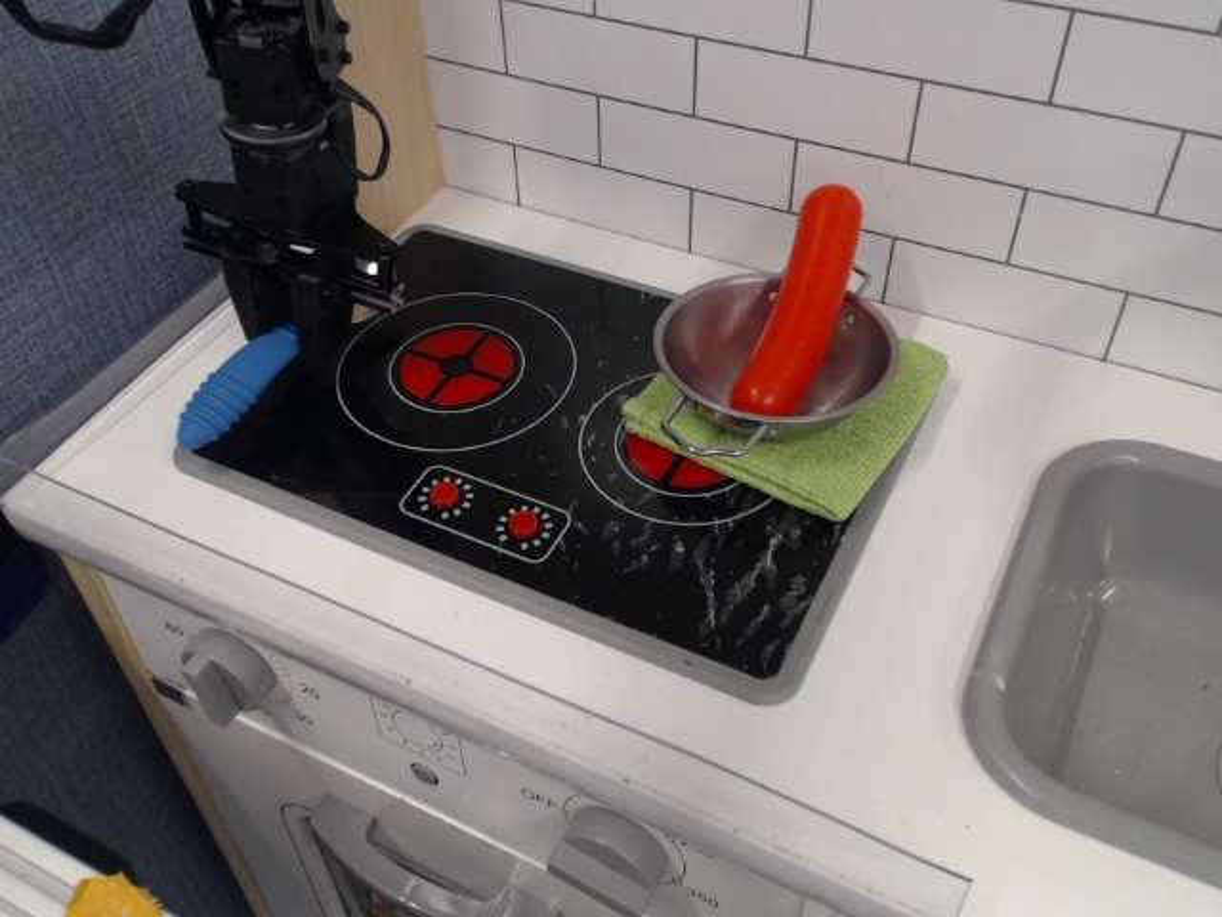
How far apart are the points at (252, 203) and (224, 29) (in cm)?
6.9
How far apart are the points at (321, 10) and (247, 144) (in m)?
0.055
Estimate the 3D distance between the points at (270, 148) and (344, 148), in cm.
4.6
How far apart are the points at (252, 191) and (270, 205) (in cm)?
0.8
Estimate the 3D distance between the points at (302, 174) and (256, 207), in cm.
2.6
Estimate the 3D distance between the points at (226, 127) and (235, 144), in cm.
1.3
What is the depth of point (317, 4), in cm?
40.9
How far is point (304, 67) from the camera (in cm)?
42.7
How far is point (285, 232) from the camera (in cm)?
46.0
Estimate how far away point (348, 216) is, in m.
0.474
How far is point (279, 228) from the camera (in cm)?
46.0
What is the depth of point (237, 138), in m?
0.428
